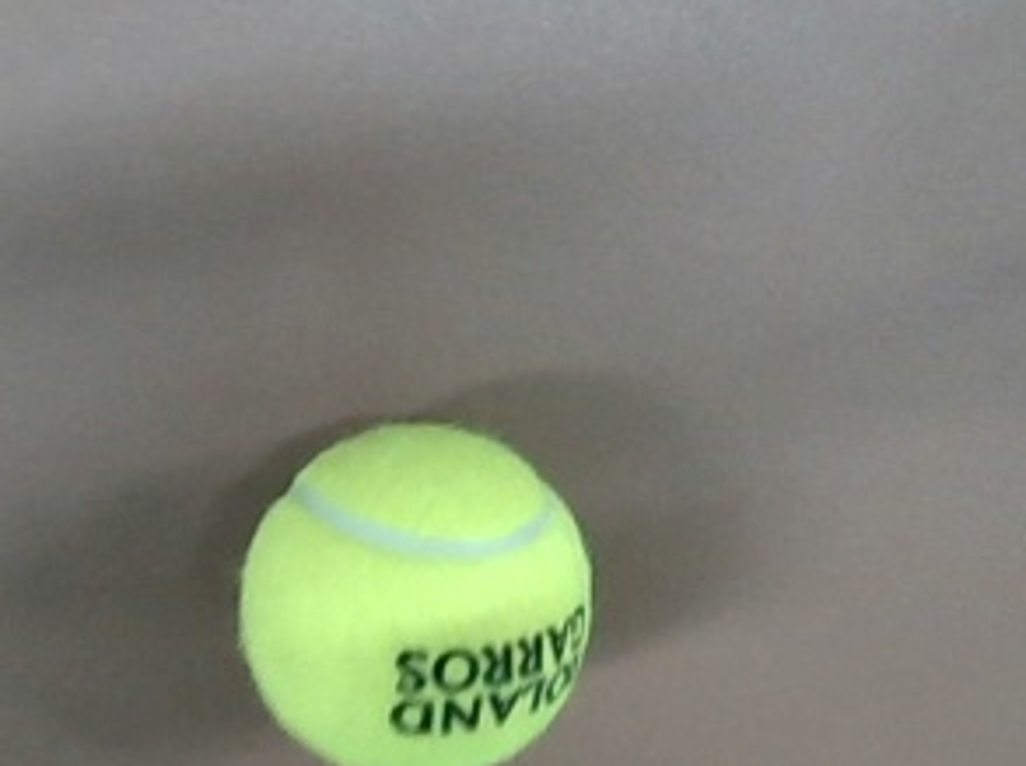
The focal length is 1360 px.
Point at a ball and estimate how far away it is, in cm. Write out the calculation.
Location: (414, 603)
Endpoints: (239, 606), (593, 606)
Span in the image = 593 - 239 = 354 px
Physical span ≈ 6.6 cm
Depth = focal length · physical span / span in the image = 1360 · 6.6 / 354 = 25.4 cm
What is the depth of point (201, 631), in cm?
29.7
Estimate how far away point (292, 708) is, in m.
0.248
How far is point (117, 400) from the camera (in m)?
0.284
